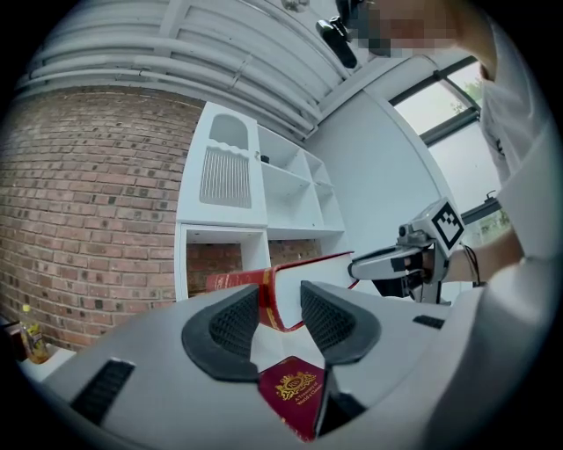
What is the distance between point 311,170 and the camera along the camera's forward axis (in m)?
1.144

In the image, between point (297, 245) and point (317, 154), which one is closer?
point (297, 245)

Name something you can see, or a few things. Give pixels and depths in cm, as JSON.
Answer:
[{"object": "large book", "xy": [270, 294], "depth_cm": 9.7}]

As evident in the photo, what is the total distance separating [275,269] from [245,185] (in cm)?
44.5

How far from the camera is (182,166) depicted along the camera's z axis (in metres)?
0.638

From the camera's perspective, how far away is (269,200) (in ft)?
2.878

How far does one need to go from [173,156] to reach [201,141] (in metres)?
0.403

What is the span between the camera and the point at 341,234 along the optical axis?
95.3 centimetres

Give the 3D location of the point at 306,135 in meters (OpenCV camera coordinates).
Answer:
(0.330, -1.096, 1.495)

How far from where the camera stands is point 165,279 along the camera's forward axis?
0.447 metres

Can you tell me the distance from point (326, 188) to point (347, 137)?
0.727 m

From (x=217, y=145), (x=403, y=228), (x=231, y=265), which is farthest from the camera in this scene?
(x=231, y=265)

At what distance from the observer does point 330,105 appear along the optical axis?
1.252 meters

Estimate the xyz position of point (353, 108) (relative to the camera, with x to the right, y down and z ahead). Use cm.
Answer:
(83.6, -130.8, 113.2)

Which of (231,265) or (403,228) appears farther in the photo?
(231,265)

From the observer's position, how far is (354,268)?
0.159 m

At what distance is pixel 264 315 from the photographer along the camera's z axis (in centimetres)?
10.1

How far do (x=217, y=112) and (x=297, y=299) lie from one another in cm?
79.8
